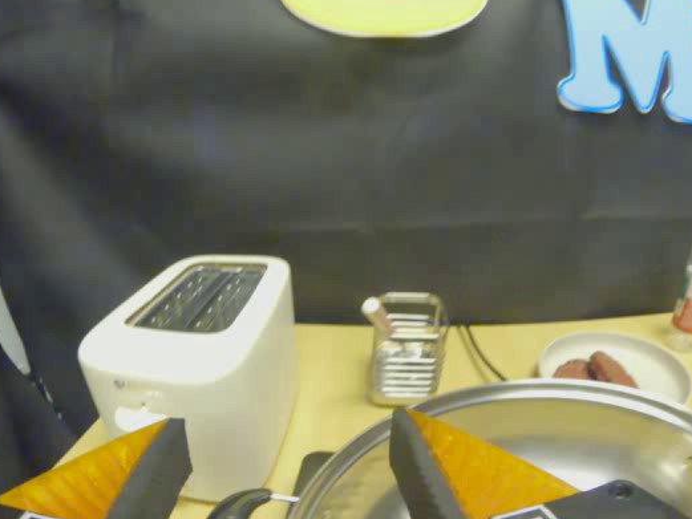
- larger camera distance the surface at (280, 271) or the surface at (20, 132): surface at (20, 132)
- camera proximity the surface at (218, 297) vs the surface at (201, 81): surface at (218, 297)
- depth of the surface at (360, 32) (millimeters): 495
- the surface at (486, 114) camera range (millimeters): 542
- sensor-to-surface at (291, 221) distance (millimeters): 586
